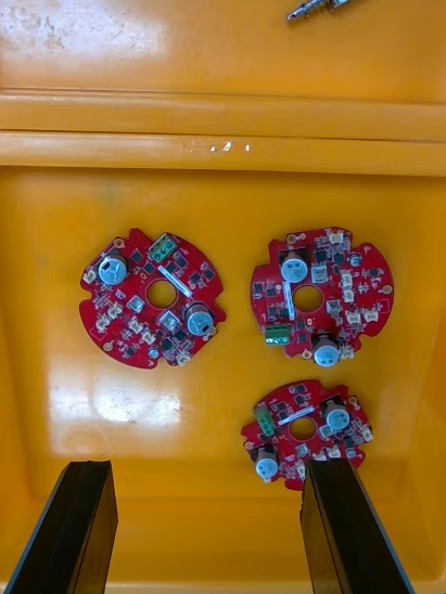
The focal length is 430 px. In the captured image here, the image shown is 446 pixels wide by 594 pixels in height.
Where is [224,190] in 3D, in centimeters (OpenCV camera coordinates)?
(0.1, -6.5, 25.8)

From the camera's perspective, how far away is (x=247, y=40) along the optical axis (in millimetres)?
227

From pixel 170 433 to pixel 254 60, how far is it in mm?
262

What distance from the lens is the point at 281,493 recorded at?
0.36 m

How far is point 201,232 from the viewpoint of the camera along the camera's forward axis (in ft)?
0.88

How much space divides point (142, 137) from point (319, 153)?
80 mm

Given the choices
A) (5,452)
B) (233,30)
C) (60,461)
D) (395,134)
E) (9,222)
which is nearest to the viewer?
(395,134)

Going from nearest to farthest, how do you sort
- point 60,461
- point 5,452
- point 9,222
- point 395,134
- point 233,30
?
1. point 395,134
2. point 233,30
3. point 9,222
4. point 5,452
5. point 60,461

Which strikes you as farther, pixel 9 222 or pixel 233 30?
pixel 9 222

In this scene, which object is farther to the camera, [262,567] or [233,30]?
[262,567]

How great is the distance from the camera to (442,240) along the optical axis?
0.906ft

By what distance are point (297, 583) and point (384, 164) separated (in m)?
0.28

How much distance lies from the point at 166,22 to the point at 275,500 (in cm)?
35.2

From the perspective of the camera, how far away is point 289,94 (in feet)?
0.78

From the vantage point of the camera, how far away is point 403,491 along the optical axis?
35.5 centimetres

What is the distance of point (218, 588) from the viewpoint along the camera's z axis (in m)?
0.30

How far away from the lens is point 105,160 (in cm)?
18.8

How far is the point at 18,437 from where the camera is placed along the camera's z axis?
322mm

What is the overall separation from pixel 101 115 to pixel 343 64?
0.14m

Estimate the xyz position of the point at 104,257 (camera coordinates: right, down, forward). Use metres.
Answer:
(-0.072, -0.024, 0.259)

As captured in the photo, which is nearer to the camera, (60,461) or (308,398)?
(308,398)

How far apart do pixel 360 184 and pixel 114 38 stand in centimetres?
16.6

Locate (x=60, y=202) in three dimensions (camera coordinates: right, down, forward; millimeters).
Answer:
(-100, -58, 256)
